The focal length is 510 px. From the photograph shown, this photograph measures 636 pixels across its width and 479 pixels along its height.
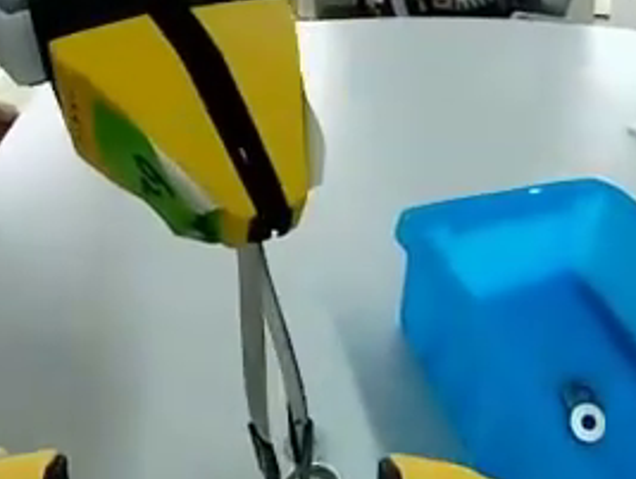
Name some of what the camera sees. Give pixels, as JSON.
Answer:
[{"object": "tweezers", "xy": [258, 358]}]

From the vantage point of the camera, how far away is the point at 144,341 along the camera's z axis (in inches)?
8.00

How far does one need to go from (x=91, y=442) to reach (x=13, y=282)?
0.390 ft

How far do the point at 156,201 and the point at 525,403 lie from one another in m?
0.11

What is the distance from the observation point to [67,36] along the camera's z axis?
7.7 centimetres

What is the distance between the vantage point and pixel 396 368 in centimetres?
19.6

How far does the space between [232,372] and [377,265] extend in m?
0.09

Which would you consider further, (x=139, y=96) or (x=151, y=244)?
(x=151, y=244)

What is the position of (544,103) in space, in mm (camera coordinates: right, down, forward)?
(222, -127, 439)

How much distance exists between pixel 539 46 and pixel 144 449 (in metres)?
0.70

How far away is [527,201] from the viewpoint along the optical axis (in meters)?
0.21

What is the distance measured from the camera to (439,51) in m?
0.58

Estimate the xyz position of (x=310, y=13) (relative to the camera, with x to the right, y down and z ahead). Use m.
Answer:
(-0.004, -1.353, 2.817)

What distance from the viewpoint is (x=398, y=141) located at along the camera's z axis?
0.36 m

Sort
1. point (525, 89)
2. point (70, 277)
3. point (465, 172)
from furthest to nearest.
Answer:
point (525, 89) → point (465, 172) → point (70, 277)

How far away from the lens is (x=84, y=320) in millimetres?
212

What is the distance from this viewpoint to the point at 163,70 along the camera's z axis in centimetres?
7.8

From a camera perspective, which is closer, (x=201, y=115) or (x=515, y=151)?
(x=201, y=115)
